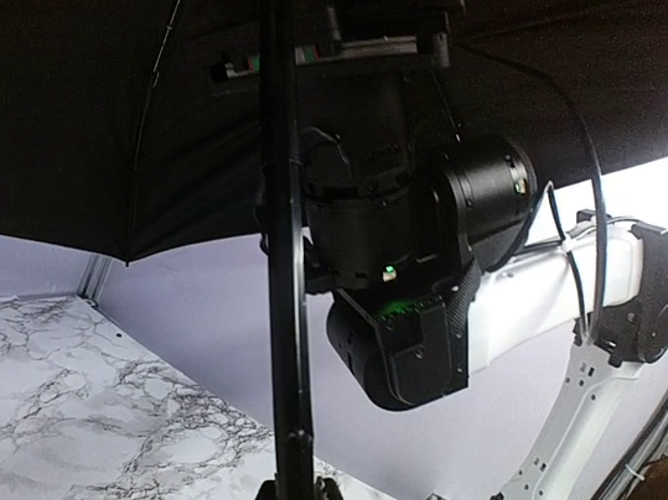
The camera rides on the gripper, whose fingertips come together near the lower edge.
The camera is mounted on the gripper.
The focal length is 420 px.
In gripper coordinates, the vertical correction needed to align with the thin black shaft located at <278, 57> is 9.6 centimetres up.
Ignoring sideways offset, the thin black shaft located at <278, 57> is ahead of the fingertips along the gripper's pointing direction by 2.6 centimetres.
